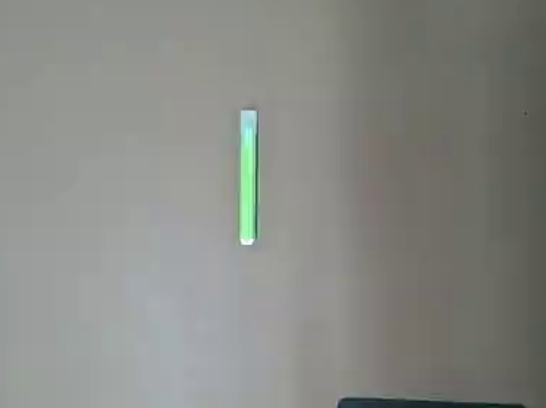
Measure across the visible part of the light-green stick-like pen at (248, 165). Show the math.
Actual span ≈ 13.3 cm
Opposite edges: (248, 110), (248, 244)
Span in pixels = 244 - 110 = 134 px
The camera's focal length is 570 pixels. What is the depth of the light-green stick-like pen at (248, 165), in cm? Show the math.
Distance = focal length × actual span / span in pixels = 570 × 13.3 / 134 = 56.6 cm
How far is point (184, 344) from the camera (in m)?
0.599
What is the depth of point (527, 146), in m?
0.567
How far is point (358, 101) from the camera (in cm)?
55.9
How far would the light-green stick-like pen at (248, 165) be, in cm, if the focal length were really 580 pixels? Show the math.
Distance = focal length × actual span / span in pixels = 580 × 13.3 / 134 = 57.6 cm
